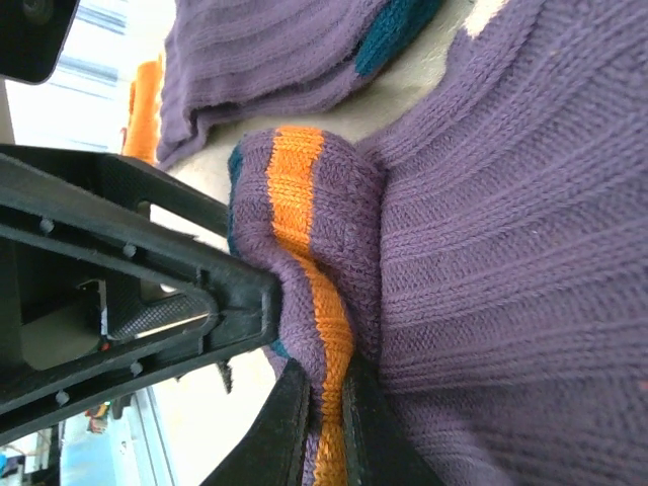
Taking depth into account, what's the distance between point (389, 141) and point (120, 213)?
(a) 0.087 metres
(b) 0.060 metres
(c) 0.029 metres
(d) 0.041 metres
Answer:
b
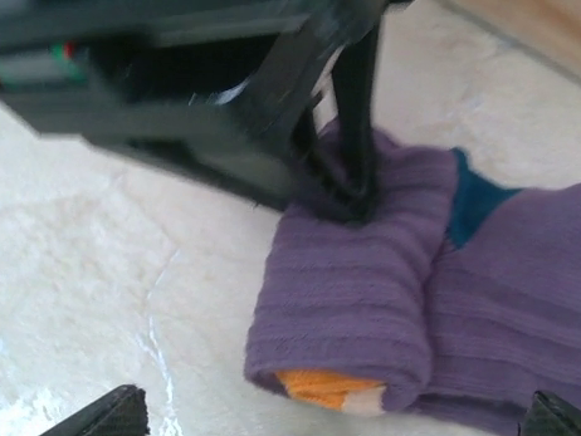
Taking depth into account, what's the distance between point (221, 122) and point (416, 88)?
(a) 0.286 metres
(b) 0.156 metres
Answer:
b
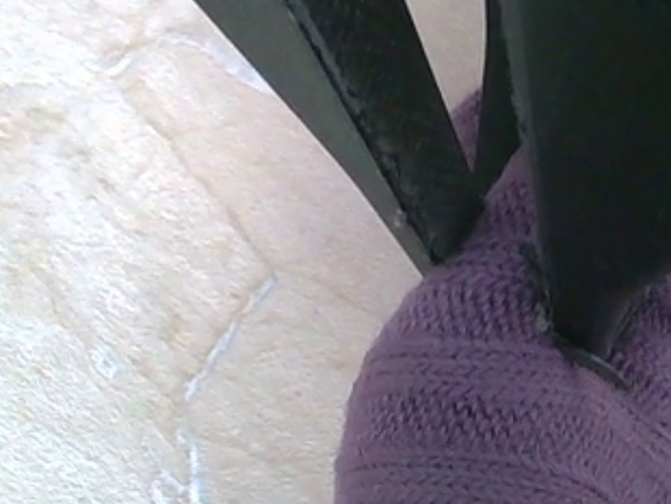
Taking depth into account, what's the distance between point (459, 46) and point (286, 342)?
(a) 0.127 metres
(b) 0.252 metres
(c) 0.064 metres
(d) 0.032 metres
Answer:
c
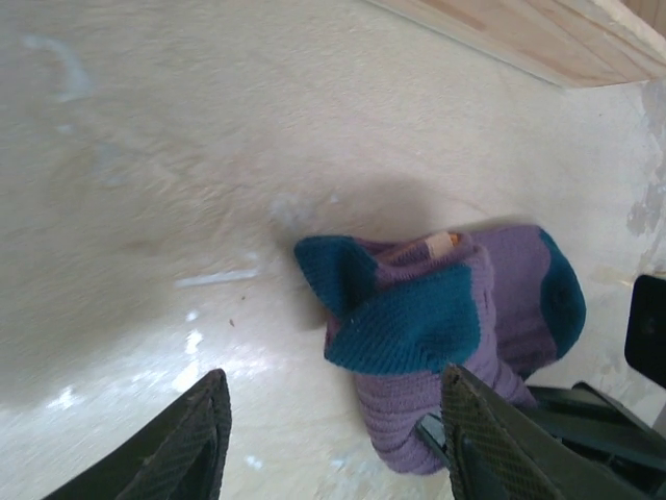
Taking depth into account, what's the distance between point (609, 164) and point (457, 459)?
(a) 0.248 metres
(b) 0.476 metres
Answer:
a
